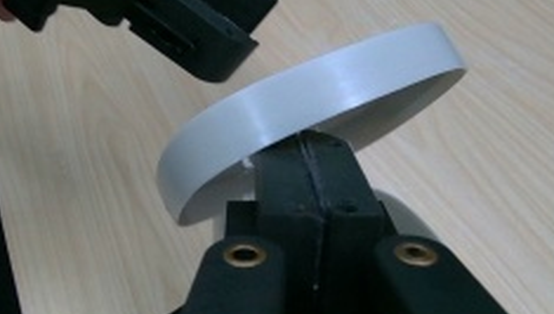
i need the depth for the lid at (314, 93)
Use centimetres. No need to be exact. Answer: Approximately 10 centimetres.
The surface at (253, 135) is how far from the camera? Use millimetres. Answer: Approximately 102 millimetres.
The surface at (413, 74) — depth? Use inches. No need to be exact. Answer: Approximately 4 inches.
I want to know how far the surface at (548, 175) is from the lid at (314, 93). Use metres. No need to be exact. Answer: Approximately 0.25 metres.
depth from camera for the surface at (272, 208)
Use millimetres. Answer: Approximately 80 millimetres.
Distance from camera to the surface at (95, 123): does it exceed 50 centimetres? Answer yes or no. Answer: No.
